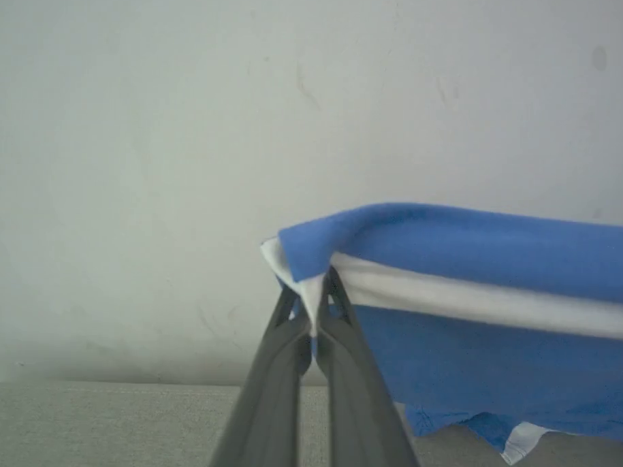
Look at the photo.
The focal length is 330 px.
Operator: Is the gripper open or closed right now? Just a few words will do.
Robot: Closed, pinching the fabric
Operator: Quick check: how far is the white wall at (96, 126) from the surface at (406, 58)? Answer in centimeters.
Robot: 24.4 cm
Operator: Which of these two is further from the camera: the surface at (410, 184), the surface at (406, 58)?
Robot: The surface at (410, 184)
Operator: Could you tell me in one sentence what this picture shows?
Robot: A gripper's dark fingers are holding up a piece of blue and white fabric in front of a pale, slightly marked wall, with a grey-beige surface below.
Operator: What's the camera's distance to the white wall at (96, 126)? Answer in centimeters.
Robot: 27.6 cm
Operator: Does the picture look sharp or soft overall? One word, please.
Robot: Soft
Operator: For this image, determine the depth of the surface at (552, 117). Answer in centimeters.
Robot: 24.2 cm
